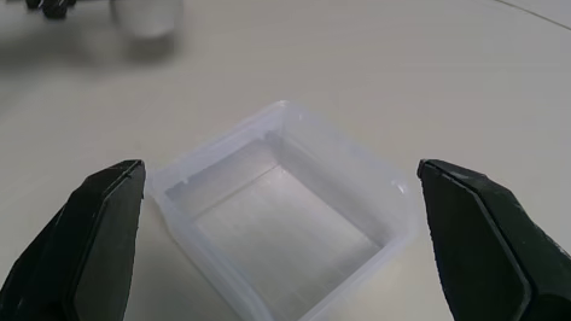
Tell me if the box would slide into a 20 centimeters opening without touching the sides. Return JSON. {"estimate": true}
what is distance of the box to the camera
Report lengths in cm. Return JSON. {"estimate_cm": 28.3}
